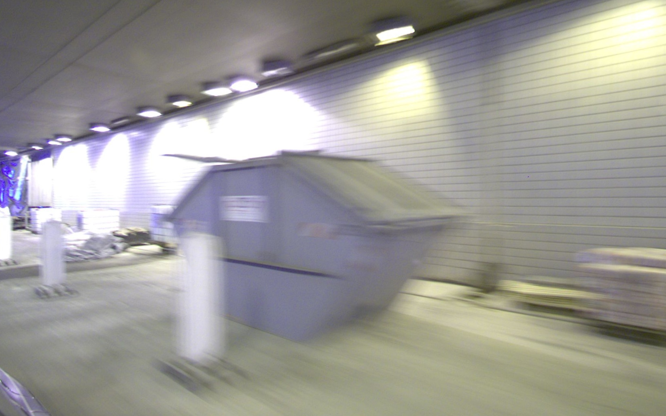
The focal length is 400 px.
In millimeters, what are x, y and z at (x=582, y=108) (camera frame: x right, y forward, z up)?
(3456, 5491, 1347)

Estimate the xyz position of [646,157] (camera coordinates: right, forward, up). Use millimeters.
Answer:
(3996, 5051, 632)

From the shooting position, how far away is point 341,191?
3.68m

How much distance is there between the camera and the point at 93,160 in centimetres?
1816

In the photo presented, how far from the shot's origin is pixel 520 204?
615cm

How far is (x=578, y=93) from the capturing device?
555cm

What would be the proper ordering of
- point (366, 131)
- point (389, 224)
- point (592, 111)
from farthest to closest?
point (366, 131)
point (592, 111)
point (389, 224)

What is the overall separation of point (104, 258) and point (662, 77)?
12.1 meters

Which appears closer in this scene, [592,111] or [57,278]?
[592,111]

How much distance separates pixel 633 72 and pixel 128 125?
1612 centimetres

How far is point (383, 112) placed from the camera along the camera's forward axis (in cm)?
782

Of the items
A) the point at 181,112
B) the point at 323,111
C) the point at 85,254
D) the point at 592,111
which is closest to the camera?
the point at 592,111

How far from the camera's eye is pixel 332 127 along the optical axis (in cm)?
872

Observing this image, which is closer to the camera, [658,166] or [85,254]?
[658,166]

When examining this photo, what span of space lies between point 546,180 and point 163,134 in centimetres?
1234

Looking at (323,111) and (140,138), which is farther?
(140,138)

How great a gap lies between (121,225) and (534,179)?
49.8 feet

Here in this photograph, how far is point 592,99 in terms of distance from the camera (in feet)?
17.8

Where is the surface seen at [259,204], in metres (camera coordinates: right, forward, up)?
(-0.83, 4.57, 0.04)

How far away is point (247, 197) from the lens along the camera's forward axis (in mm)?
4772

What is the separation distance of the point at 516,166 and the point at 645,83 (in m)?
1.86

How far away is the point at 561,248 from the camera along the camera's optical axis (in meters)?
5.67

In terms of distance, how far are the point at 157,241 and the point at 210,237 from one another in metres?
7.04
